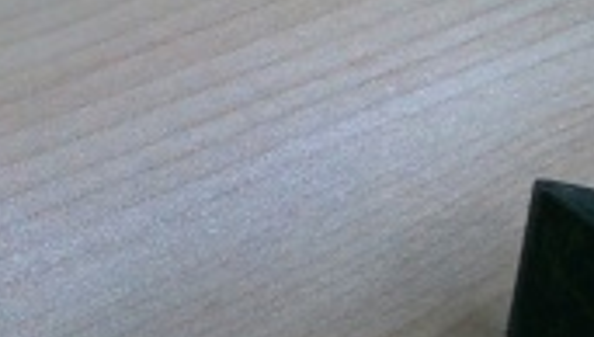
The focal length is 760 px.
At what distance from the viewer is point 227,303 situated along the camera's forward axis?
10.5cm

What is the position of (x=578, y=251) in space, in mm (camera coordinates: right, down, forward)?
(28, 9, 86)

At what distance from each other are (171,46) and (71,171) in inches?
1.12

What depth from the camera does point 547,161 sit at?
0.13 metres

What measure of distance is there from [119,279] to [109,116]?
0.090ft

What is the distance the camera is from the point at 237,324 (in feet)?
0.34

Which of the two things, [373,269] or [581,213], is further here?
[373,269]

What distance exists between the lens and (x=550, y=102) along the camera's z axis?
13.3 centimetres

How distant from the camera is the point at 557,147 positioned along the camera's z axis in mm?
128

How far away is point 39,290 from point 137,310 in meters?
0.01

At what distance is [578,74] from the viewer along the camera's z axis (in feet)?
0.45

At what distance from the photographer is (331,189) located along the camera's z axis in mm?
117

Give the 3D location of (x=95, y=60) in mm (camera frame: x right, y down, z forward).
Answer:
(-33, -18, 121)

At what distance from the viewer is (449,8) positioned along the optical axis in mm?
139

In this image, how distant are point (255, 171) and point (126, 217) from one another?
21 millimetres

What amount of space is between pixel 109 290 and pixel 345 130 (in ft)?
0.15

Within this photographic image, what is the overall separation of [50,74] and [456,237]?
68 millimetres

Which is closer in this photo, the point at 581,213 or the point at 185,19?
the point at 581,213

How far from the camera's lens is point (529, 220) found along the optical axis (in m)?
0.09

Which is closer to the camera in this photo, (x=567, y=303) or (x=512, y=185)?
(x=567, y=303)

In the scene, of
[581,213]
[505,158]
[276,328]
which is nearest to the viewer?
[581,213]

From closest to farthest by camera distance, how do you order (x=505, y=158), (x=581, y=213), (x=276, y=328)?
(x=581, y=213) → (x=276, y=328) → (x=505, y=158)

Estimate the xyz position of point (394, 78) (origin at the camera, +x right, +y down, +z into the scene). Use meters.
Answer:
(0.015, -0.015, 0.130)
